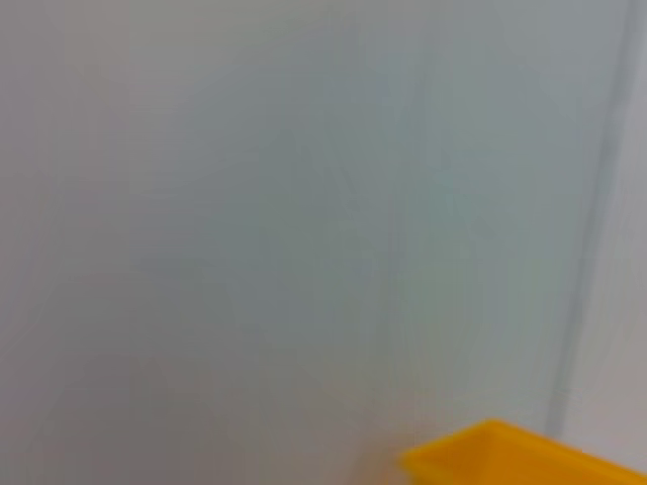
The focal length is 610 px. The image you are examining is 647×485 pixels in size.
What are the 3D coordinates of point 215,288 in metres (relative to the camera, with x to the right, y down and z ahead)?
(-0.063, 0.028, 0.387)

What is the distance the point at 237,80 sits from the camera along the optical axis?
0.37m

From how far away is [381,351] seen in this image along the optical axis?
53.4 cm

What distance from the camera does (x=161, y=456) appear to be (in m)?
0.38

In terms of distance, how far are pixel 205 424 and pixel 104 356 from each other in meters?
0.09

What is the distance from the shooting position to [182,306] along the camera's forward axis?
37.1 centimetres

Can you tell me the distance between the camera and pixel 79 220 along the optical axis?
1.033 feet

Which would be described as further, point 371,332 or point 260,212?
point 371,332

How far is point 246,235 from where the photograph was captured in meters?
0.40

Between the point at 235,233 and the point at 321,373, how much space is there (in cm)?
14.9

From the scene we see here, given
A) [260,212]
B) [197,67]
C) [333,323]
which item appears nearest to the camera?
[197,67]

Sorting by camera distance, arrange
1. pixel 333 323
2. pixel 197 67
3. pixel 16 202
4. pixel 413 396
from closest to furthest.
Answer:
pixel 16 202
pixel 197 67
pixel 333 323
pixel 413 396

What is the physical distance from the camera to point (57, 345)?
0.32 metres

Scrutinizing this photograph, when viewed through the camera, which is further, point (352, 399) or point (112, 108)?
point (352, 399)

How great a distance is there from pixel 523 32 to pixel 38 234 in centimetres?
50.5

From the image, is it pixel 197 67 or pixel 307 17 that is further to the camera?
pixel 307 17

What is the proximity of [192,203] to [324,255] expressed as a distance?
0.416ft

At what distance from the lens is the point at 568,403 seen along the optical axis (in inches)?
30.96

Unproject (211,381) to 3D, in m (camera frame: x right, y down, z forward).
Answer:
(-0.067, 0.088, 0.397)

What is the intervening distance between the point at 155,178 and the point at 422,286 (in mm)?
298

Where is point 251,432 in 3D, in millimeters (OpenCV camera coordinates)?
(-45, 132, 432)

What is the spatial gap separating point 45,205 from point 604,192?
2.185ft

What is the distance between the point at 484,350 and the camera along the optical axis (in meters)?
0.68
